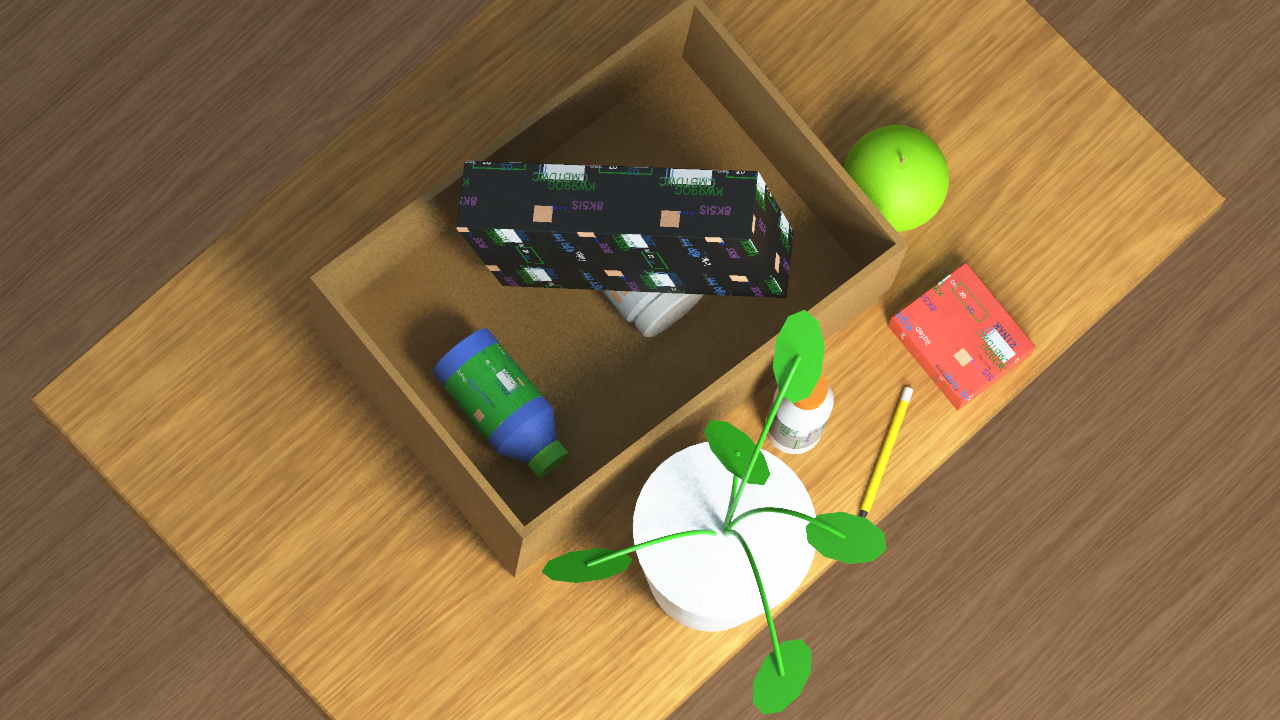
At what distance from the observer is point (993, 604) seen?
4.740m

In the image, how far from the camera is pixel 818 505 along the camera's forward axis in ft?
12.401

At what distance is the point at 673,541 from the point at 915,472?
0.254m

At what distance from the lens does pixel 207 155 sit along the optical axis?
4.810 meters

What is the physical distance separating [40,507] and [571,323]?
3.443ft

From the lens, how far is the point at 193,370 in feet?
12.376

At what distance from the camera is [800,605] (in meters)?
4.725

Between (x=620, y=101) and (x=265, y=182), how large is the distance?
1.014 m

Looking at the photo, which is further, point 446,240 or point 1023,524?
point 1023,524

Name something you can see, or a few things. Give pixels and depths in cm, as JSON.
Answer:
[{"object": "box", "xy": [961, 336], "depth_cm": 380.1}]

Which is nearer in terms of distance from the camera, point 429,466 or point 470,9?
point 429,466

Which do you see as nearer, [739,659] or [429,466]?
[429,466]

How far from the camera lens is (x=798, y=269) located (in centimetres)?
383.1

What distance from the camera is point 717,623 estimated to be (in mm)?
3660

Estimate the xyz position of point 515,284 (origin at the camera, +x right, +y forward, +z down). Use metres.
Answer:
(-0.097, 3.767, -0.059)

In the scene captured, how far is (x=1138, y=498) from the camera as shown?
15.690 feet

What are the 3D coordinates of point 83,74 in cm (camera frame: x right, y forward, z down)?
(-55.5, 482.4, -28.5)

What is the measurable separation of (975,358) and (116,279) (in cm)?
124.6
